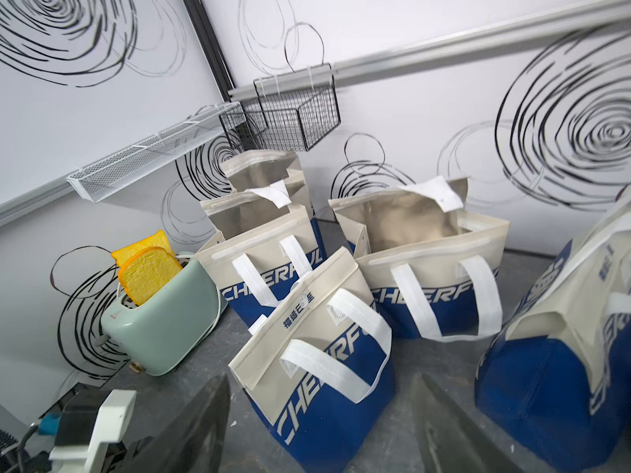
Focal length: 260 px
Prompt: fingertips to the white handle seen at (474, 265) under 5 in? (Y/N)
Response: N

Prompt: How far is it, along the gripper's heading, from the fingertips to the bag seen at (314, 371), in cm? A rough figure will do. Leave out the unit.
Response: 13

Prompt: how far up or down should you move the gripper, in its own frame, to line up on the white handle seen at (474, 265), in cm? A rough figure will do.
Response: 9 down

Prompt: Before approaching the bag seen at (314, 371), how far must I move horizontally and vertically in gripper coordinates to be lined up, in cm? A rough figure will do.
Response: 1 left; 16 down

